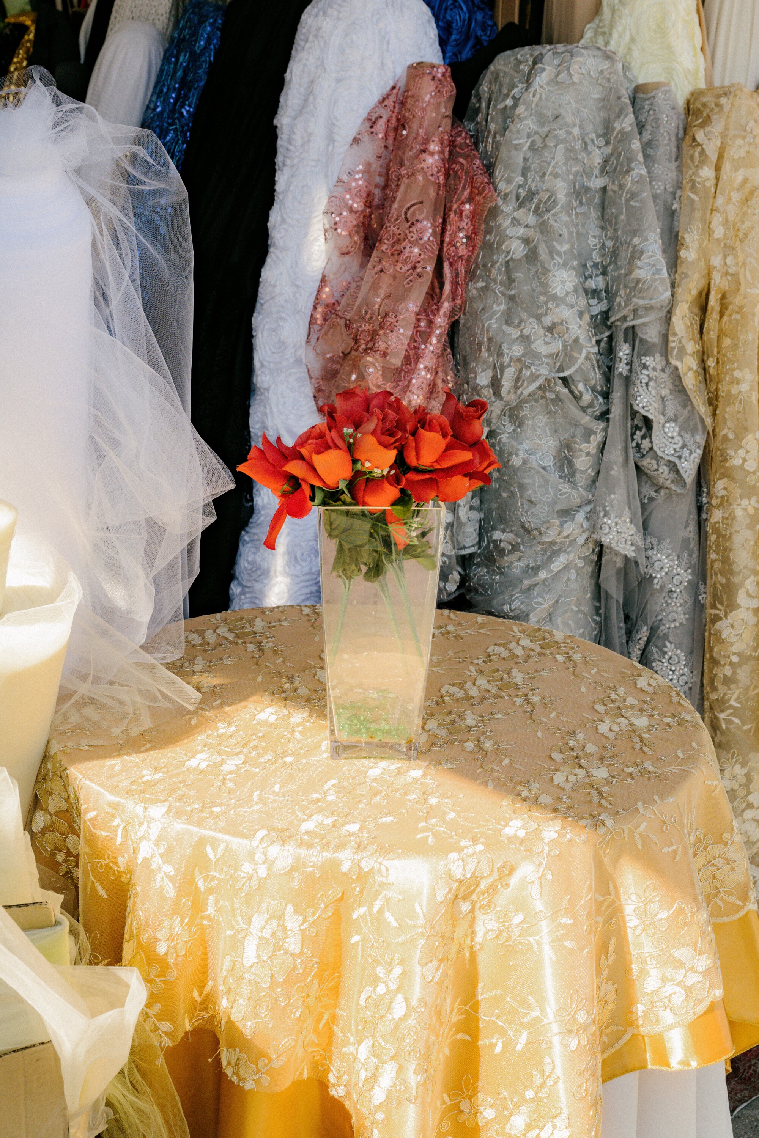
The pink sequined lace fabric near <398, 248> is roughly 0.8 feet across.
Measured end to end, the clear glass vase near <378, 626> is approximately 0.9 feet.
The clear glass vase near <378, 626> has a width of 0.4 feet.
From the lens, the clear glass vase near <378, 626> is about 5.2 feet away.
